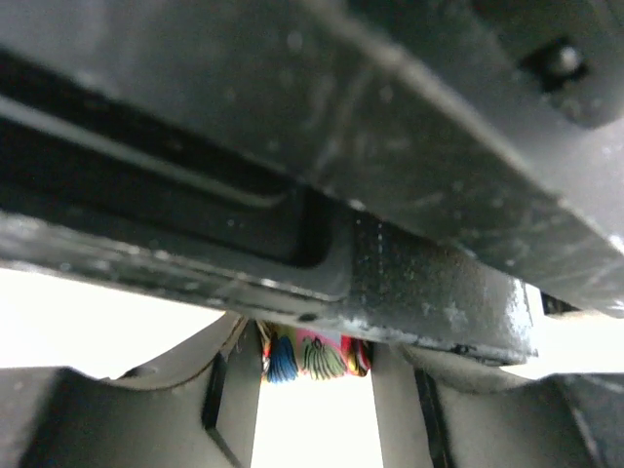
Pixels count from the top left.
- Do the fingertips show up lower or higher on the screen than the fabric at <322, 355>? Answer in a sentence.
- In the photo, the fingertips appear higher than the fabric at <322, 355>.
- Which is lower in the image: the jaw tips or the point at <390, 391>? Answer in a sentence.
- The point at <390, 391> is lower in the image.
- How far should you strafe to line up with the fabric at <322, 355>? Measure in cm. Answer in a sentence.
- Seen from the wrist camera, the fabric at <322, 355> is offset from the fingertips by 0.1 centimeters right.
